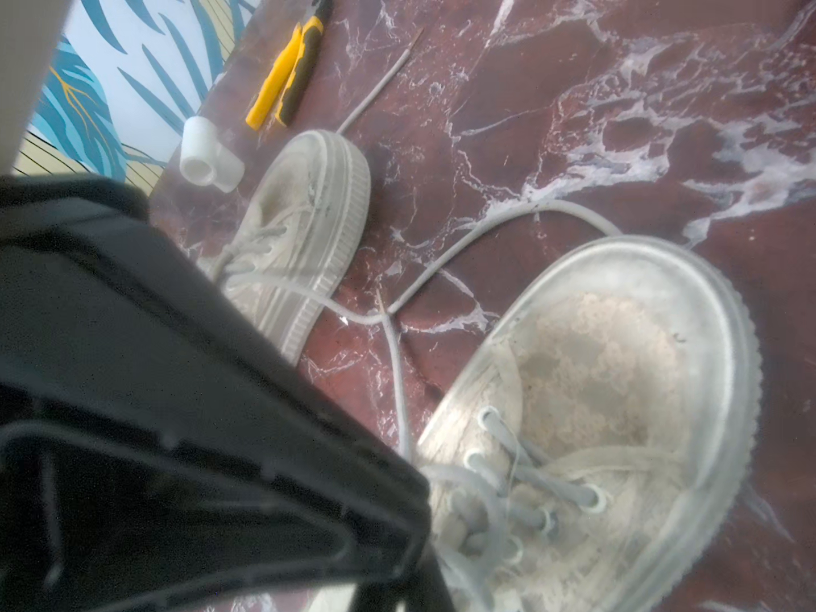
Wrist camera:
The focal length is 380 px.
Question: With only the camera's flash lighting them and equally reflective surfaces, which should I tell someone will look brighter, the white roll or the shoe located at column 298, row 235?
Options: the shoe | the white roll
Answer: the shoe

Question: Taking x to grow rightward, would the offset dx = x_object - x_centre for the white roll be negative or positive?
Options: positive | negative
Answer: negative

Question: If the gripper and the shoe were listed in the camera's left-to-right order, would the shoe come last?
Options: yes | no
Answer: no

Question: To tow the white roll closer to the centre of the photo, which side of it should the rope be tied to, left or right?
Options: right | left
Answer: right

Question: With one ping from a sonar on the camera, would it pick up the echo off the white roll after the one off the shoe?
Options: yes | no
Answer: yes

